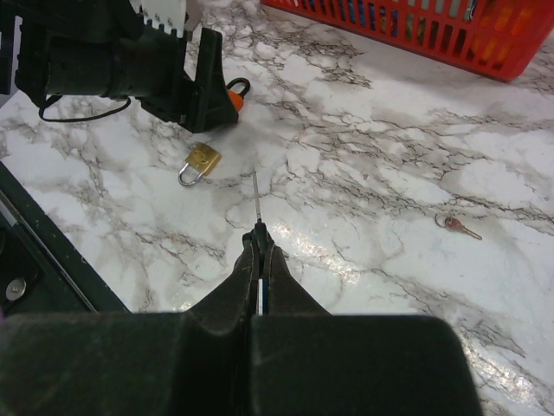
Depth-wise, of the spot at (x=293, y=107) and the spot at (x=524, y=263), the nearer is the spot at (x=524, y=263).
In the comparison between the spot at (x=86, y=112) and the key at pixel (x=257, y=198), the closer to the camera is the key at pixel (x=257, y=198).
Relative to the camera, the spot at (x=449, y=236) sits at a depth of 32 cm.
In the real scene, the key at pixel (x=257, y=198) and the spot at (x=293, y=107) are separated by 13 cm, point to point.
